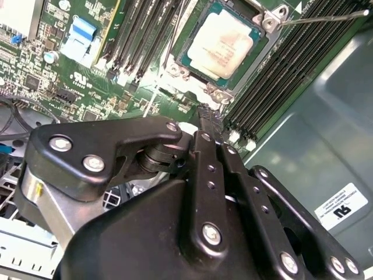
For my lab report, what is the width of the cpu at column 224, row 44? I need it in cm. Close to 4.4 centimeters.
closest to cam between the cpu at column 224, row 44 and the thin metal locking lever at column 326, row 17? Going with the thin metal locking lever.
